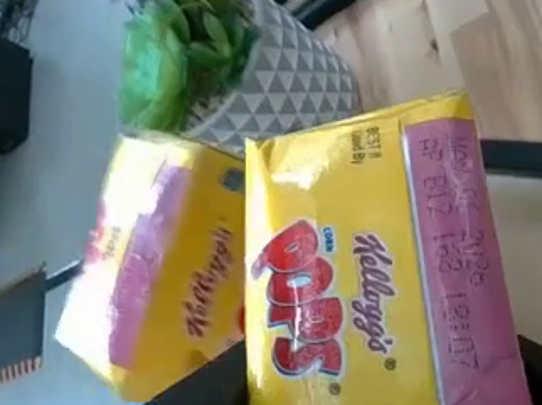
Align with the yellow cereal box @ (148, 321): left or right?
Left
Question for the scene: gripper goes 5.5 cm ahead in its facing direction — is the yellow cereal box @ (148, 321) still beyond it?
No
